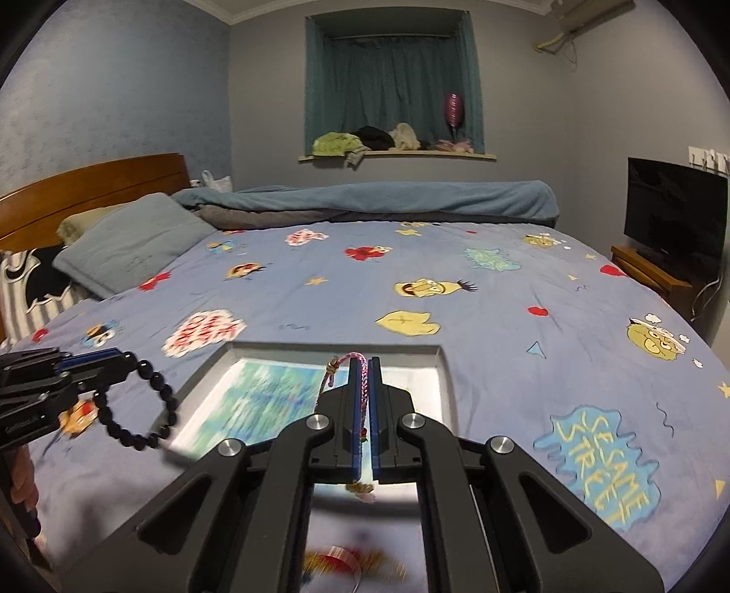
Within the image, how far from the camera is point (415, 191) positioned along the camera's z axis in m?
1.106

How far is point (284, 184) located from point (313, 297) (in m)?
2.020

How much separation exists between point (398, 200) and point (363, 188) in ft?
0.524

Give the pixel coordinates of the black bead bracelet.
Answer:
(137, 406)

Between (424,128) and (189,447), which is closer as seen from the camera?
(189,447)

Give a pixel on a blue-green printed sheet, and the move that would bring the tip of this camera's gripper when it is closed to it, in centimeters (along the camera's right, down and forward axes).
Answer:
[255,401], offset (-12.7, 8.6, 17.5)

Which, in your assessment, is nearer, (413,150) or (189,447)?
(189,447)

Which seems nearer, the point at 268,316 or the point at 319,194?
the point at 268,316

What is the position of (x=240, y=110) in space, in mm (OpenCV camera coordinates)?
(-1080, -1682, 1921)

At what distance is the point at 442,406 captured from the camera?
0.880ft

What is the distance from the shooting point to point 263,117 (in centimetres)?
195.1

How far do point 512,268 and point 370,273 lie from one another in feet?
1.106

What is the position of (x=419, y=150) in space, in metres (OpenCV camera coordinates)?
(0.465, -1.196, 2.010)

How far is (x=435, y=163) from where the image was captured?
79.19 inches

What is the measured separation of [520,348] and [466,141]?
2.320 meters

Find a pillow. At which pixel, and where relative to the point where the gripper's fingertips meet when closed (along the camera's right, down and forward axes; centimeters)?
[127, 241], offset (-85.9, -24.6, 62.2)

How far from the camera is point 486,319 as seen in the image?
41.7cm

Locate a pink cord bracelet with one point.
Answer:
(362,387)

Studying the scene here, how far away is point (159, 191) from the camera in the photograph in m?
1.252

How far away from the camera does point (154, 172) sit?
1.215 m

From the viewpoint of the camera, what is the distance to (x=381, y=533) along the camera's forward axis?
0.157 m
